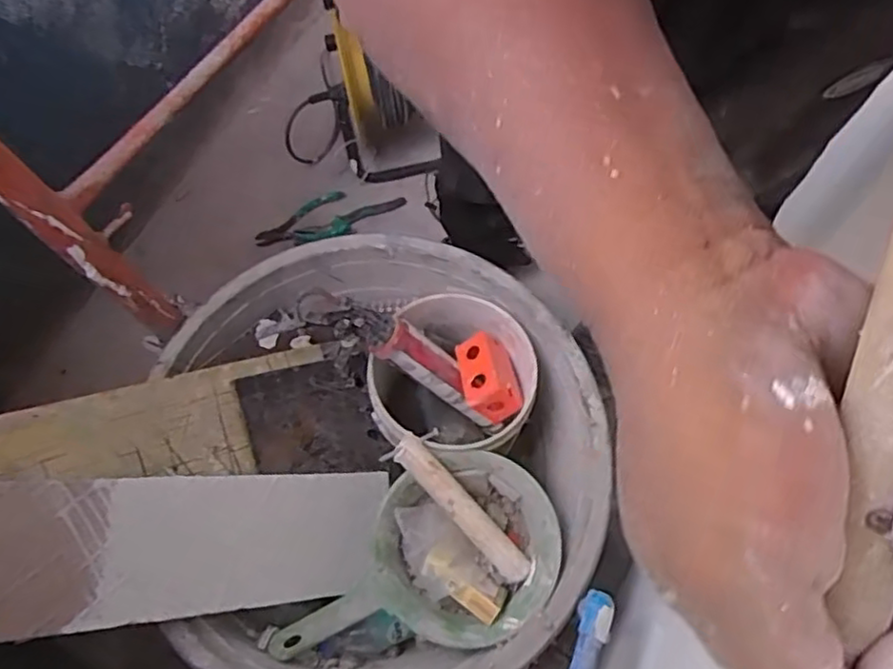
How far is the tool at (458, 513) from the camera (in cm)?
75.9
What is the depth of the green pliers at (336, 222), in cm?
116.0
